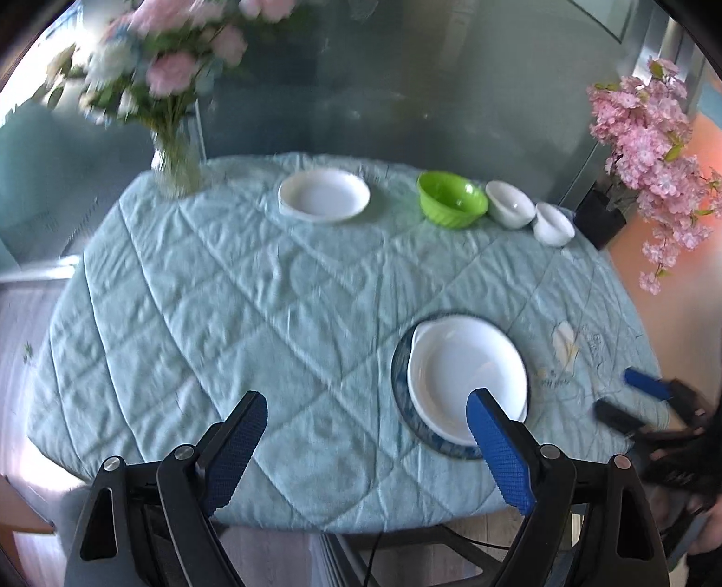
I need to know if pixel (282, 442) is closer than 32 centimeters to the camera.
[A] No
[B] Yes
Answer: [B] Yes
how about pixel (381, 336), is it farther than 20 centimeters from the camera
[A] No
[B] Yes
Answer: [B] Yes
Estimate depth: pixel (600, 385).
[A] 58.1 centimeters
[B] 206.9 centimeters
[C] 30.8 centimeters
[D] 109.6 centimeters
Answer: [C] 30.8 centimeters
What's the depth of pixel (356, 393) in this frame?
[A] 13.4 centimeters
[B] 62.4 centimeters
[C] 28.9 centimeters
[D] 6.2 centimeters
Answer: [C] 28.9 centimeters
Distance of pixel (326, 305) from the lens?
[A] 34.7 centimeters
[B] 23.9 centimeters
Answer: [A] 34.7 centimeters
